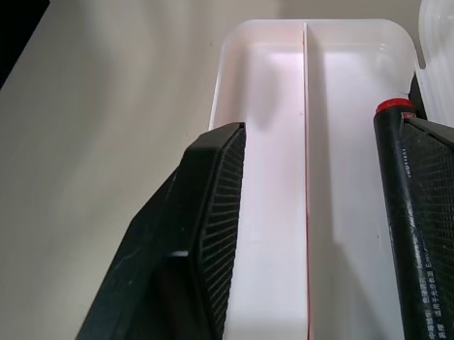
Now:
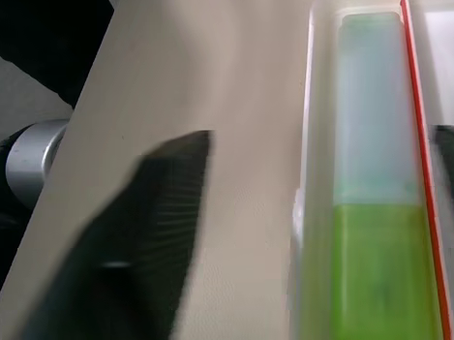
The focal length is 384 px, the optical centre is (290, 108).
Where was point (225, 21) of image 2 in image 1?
[146, 43]
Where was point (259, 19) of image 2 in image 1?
[179, 45]
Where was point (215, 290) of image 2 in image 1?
hidden
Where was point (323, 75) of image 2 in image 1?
[231, 99]
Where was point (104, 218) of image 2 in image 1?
on the gripper
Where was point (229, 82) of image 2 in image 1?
[145, 101]
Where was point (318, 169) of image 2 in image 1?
hidden
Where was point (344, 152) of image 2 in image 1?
hidden
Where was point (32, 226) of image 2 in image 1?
out of view
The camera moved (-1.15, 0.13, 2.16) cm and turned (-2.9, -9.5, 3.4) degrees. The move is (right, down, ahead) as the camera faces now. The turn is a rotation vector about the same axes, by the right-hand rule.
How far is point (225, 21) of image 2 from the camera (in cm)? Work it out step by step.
Match in image 1: (146, 43)
Lens distortion: small
Corrected for the turn = (146, 43) rotated by (2.9, 9.5, -3.4) degrees = (210, 33)
Shift in x = 210 - 225 = -15 px
Pixels from centre = 210 - 290 = -80 px
Depth = (focal length * move right - pixels from centre * move ahead) / shift = (384 * (-1.15) - (-80) * 2.16) / (-15) = (-441.6 - (-172.8)) / (-15) = -268.8 / (-15) = 17.9 cm
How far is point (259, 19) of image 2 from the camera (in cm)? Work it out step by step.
Match in image 1: (179, 45)
Lens distortion: small
Corrected for the turn = (179, 45) rotated by (2.9, 9.5, -3.4) degrees = (241, 32)
Shift in x = 241 - 259 = -18 px
Pixels from centre = 241 - 290 = -49 px
Depth = (focal length * move right - pixels from centre * move ahead) / shift = (384 * (-1.15) - (-49) * 2.16) / (-18) = (-441.6 - (-105.84)) / (-18) = -335.76 / (-18) = 18.7 cm
